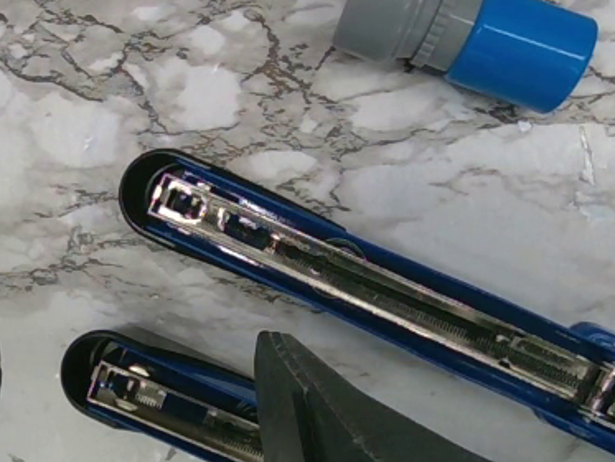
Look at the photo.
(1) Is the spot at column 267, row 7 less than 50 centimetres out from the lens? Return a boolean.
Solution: True
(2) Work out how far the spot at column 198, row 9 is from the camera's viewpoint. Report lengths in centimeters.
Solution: 22.9
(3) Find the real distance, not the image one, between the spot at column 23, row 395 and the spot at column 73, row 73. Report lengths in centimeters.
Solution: 11.1
